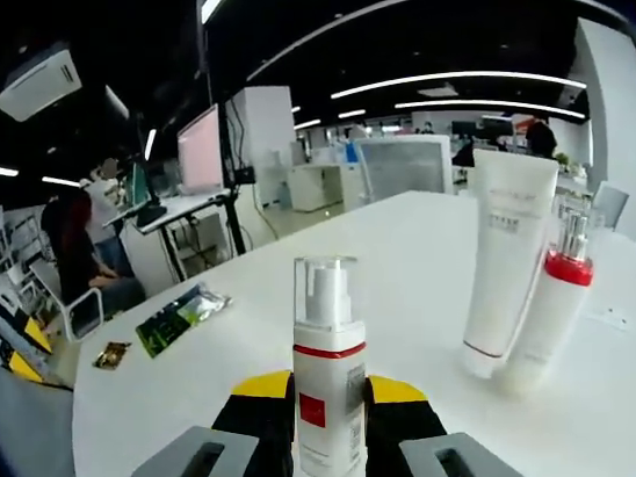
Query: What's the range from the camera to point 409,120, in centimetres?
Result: 532.8 centimetres
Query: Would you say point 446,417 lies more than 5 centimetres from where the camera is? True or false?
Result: True
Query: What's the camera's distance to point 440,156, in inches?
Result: 35.1 inches
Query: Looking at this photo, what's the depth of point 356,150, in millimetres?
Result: 1068 millimetres
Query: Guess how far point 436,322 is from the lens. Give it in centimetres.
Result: 24.4 centimetres
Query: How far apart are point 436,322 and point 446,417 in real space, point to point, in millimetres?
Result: 123 millimetres
